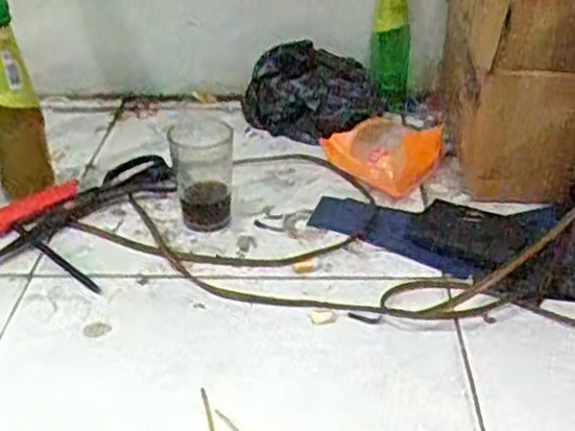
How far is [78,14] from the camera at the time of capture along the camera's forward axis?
3.382 ft

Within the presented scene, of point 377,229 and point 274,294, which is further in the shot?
point 377,229

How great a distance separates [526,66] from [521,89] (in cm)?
7.5

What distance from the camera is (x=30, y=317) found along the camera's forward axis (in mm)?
659

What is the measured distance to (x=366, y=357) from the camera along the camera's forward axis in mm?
616

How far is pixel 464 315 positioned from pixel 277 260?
0.192m

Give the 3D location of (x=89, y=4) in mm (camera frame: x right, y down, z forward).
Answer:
(-274, -292, 1018)

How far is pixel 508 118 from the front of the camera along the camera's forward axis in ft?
2.756

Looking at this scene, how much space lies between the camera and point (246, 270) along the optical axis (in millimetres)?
714

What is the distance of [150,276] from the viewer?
27.44 inches

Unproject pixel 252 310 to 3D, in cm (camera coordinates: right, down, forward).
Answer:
(-3.2, 8.5, 65.8)

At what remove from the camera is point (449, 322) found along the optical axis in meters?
0.636

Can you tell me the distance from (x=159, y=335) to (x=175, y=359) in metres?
0.037

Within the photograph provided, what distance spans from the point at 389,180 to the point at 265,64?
0.807 feet

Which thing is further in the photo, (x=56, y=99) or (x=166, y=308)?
(x=56, y=99)

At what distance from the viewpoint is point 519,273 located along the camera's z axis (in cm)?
65.9

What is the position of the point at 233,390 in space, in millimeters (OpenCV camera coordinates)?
(-42, 137, 575)

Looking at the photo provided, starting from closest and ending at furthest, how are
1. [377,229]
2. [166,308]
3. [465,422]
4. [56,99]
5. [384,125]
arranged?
[465,422]
[166,308]
[377,229]
[384,125]
[56,99]

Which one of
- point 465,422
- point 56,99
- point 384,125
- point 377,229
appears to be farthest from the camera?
point 56,99

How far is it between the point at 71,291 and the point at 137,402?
153 millimetres

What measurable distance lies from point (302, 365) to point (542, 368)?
0.205m

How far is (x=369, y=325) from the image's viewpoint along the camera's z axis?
646 mm
